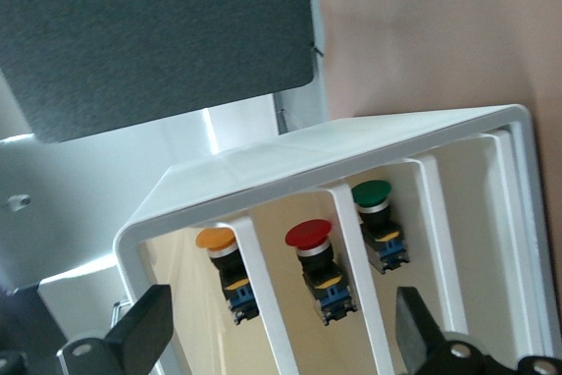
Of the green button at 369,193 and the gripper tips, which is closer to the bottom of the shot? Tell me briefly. The gripper tips are closer to the bottom edge than the green button at 369,193.
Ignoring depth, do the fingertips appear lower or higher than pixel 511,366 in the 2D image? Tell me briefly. In the 2D image, the fingertips appear higher than pixel 511,366.
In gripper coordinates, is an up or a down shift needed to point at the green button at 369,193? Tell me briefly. Move up.
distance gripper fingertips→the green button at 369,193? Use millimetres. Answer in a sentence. The green button at 369,193 is located 182 millimetres from the end effector's fingertips.
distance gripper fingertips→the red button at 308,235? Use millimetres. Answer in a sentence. The red button at 308,235 is located 134 millimetres from the end effector's fingertips.
